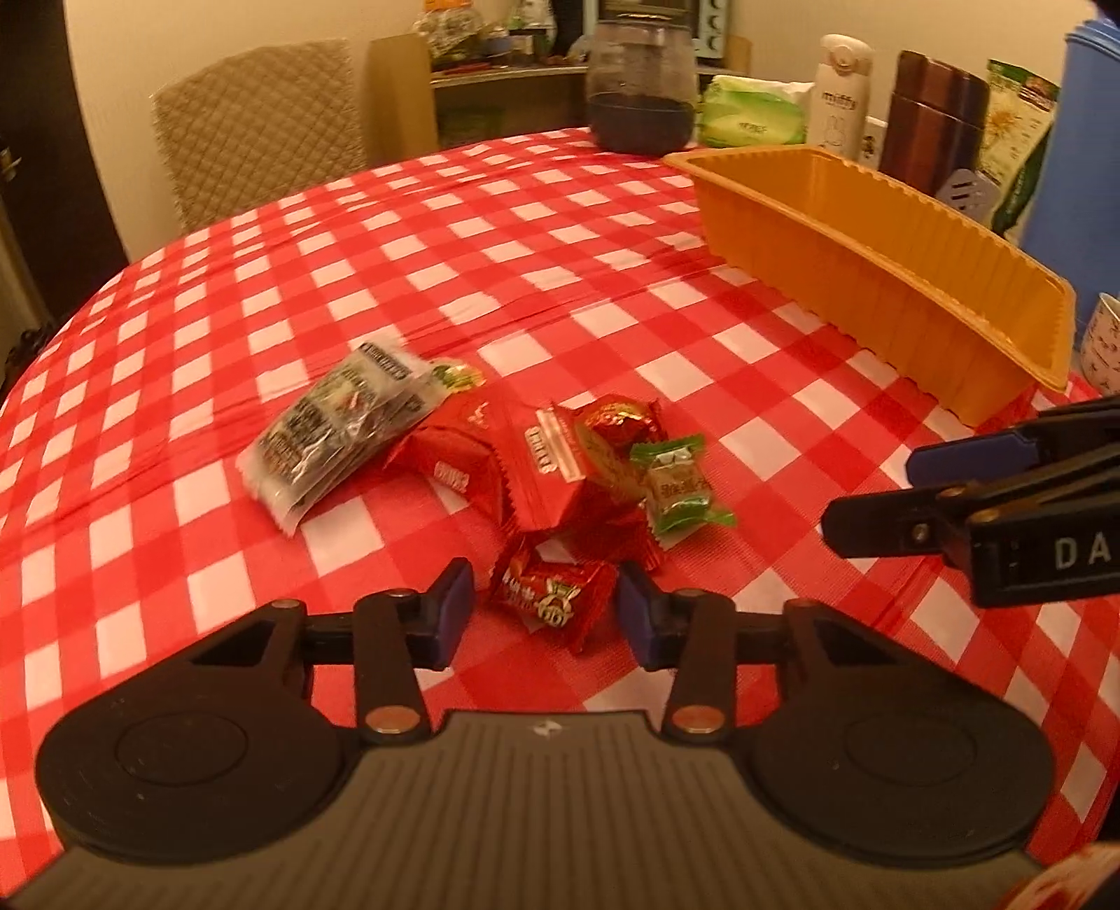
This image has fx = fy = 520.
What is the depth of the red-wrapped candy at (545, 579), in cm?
15.9
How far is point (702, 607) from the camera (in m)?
0.09
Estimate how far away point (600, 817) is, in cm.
4.4
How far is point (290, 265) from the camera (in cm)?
34.4
